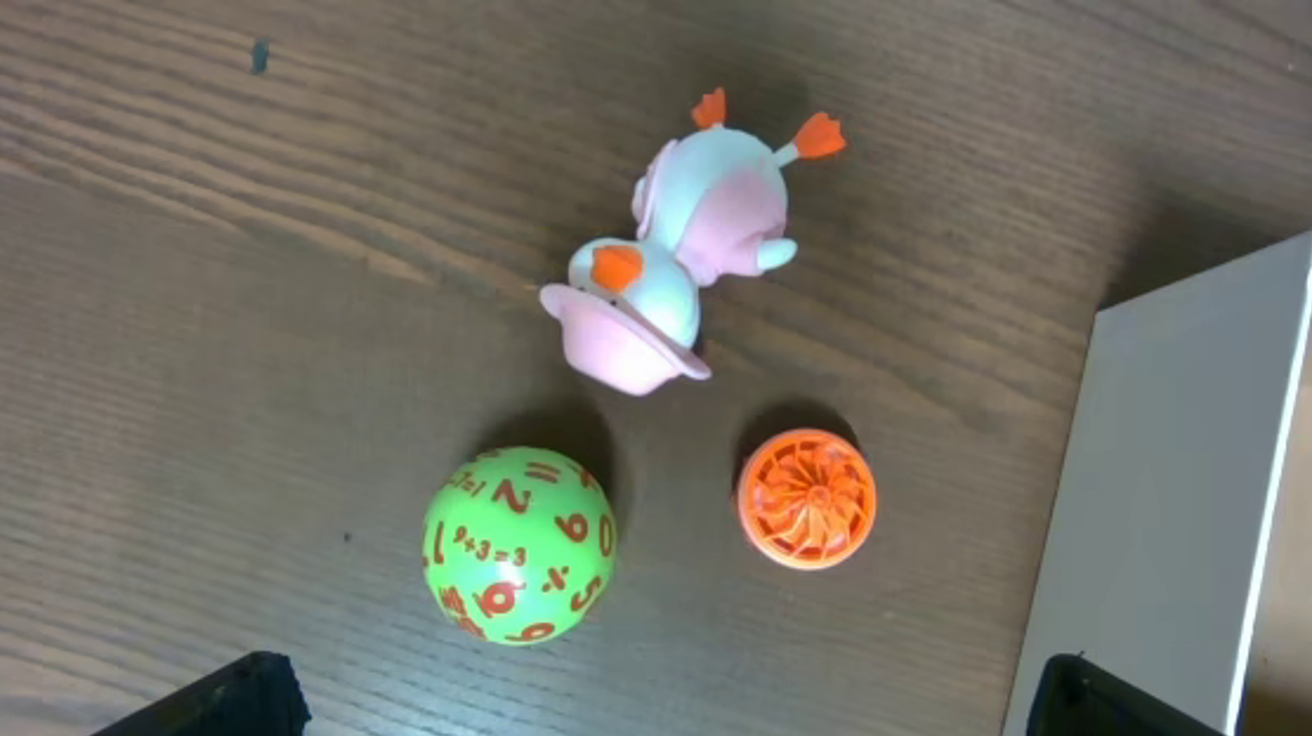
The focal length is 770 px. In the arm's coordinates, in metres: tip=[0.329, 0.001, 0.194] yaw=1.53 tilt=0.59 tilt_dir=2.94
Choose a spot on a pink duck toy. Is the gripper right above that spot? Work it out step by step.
Pink duck toy: pixel (711, 192)
Spot straight below the gripper: (597, 591)
Offset right in the image ≈ 0.037 m
Offset up in the image ≈ 0.137 m
Image right, in the arm's axes = (cos(yaw), sin(yaw)) = (cos(1.53), sin(1.53)) = (0.041, 0.999)
Image up, in the arm's axes = (-sin(yaw), cos(yaw)) = (-0.999, 0.041)
Move = offset right * image right + offset up * image up = 0.037 * (0.041, 0.999) + 0.137 * (-0.999, 0.041) = (-0.135, 0.043) m
Target = tip + move = (0.329, 0.001) + (-0.135, 0.043) = (0.194, 0.044) m
Distance to move = sqrt((-0.135)^2 + 0.043^2) = 0.142 m
Lined up (within 0.02 m)? 0.142 >= 0.02, so no
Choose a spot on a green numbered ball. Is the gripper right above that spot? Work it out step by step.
Green numbered ball: pixel (517, 541)
Spot straight below the gripper: (597, 591)
Offset right in the image ≈ -0.025 m
Offset up in the image ≈ 0.016 m
Image right, in the arm's axes = (cos(yaw), sin(yaw)) = (cos(1.53), sin(1.53)) = (0.041, 0.999)
Image up, in the arm's axes = (-sin(yaw), cos(yaw)) = (-0.999, 0.041)
Move = offset right * image right + offset up * image up = -0.025 * (0.041, 0.999) + 0.016 * (-0.999, 0.041) = (-0.017, -0.024) m
Target = tip + move = (0.329, 0.001) + (-0.017, -0.024) = (0.312, -0.023) m
Distance to move = sqrt((-0.017)^2 + (-0.024)^2) = 0.029 m
Lined up (within 0.02 m)? 0.029 >= 0.02, so no
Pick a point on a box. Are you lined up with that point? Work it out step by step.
Box: pixel (1221, 586)
Spot straight below the gripper: (597, 591)
Offset right in the image ≈ 0.178 m
Offset up in the image ≈ 0.005 m
Image right, in the arm's axes = (cos(yaw), sin(yaw)) = (cos(1.53), sin(1.53)) = (0.041, 0.999)
Image up, in the arm's axes = (-sin(yaw), cos(yaw)) = (-0.999, 0.041)
Move = offset right * image right + offset up * image up = 0.178 * (0.041, 0.999) + 0.005 * (-0.999, 0.041) = (0.002, 0.178) m
Target = tip + move = (0.329, 0.001) + (0.002, 0.178) = (0.331, 0.179) m
Distance to move = sqrt(0.002^2 + 0.178^2) = 0.178 m
Lined up (within 0.02 m)? 0.178 >= 0.02, so no
